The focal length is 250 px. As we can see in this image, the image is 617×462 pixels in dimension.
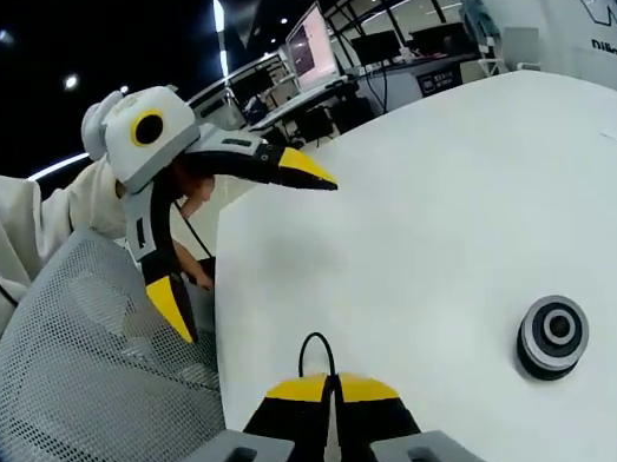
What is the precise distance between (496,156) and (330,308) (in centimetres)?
25.1

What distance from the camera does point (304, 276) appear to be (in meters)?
0.220

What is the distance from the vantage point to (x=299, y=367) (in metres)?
0.147

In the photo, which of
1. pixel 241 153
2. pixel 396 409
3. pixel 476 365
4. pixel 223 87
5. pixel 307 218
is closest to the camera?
pixel 396 409

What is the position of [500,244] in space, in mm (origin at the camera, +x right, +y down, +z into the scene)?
(138, 6, 141)

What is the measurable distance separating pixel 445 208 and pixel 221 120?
570.2cm

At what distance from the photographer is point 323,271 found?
0.212m

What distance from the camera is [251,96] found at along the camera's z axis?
324.8 cm

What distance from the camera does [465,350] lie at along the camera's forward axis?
0.342 feet

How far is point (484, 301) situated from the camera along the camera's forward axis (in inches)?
4.69

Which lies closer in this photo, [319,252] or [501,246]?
[501,246]

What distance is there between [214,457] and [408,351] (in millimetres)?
118

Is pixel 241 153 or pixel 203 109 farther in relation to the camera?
pixel 203 109

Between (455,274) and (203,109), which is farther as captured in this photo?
(203,109)

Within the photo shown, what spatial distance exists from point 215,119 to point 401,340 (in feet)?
19.183

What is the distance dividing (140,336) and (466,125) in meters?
0.492

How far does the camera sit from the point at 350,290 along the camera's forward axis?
0.181 metres

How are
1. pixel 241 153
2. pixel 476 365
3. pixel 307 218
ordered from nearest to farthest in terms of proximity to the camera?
pixel 476 365 → pixel 241 153 → pixel 307 218

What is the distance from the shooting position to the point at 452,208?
19.4 centimetres

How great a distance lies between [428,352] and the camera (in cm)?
11.5

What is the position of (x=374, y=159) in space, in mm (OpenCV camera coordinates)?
(94, -106, 345)

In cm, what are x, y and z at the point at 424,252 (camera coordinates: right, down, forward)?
(8.7, 1.5, 17.3)

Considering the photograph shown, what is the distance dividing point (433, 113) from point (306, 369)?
48.7cm
